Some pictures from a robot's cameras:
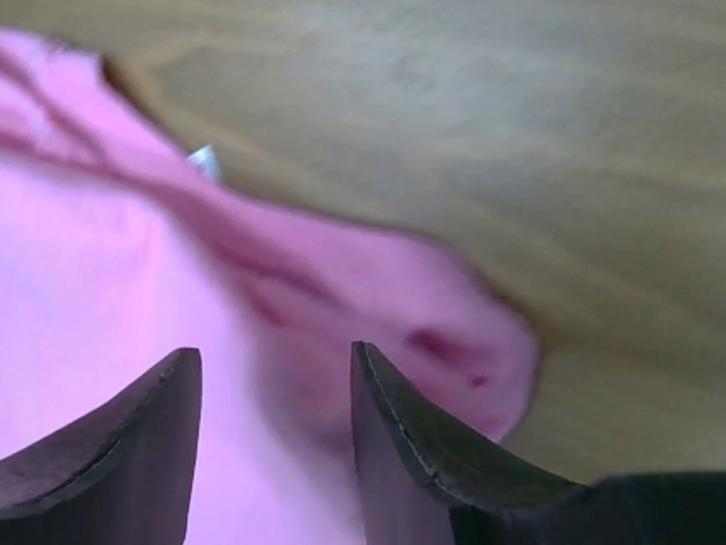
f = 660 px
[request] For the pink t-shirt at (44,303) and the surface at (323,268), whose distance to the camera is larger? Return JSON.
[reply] {"estimate": "pink t-shirt at (44,303)"}
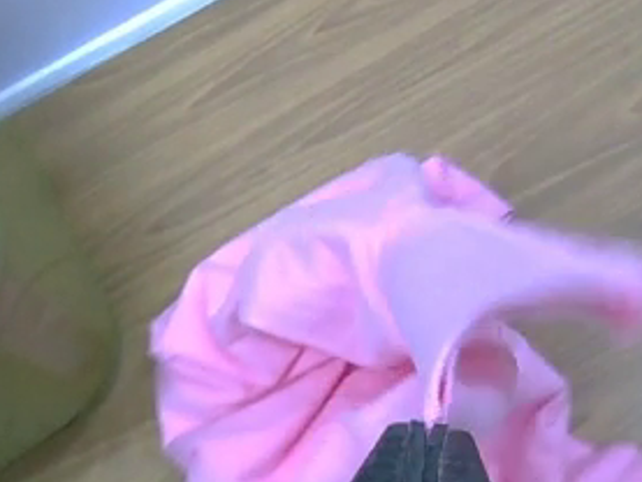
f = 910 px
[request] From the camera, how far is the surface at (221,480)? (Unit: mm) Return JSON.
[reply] {"estimate_mm": 509}
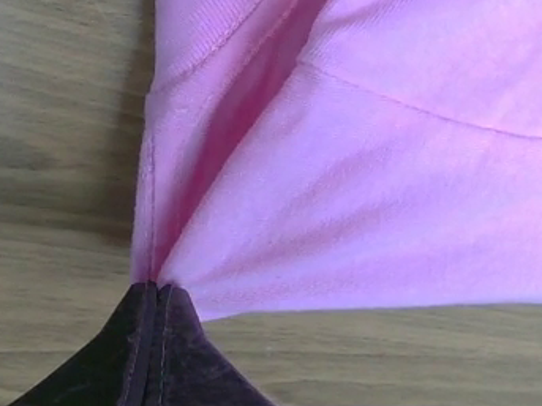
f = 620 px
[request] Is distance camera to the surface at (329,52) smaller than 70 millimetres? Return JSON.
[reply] {"estimate": false}
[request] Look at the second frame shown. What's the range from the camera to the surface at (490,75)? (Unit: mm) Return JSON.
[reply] {"estimate_mm": 589}
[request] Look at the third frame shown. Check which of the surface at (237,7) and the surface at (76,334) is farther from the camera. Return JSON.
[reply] {"estimate": "surface at (76,334)"}
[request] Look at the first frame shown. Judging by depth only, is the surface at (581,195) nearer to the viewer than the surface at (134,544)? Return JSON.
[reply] {"estimate": false}
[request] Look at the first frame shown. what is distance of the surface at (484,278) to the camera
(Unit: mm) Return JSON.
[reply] {"estimate_mm": 186}
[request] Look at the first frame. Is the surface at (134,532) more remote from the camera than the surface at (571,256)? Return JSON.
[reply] {"estimate": false}
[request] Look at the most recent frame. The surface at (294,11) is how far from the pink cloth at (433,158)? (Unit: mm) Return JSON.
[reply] {"estimate_mm": 59}
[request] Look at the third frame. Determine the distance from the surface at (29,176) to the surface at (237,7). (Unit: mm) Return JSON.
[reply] {"estimate_mm": 64}
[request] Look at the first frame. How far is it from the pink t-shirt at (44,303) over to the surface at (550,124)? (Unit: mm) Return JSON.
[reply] {"estimate_mm": 185}
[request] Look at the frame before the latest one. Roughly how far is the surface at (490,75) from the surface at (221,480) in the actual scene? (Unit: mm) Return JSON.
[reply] {"estimate_mm": 302}
